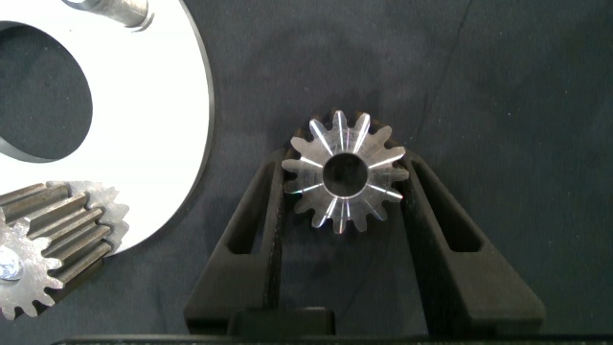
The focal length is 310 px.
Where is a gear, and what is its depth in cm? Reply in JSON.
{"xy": [348, 173], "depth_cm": 10.7}
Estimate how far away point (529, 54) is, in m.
0.115
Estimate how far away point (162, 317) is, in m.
0.147
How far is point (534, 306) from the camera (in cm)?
6.4
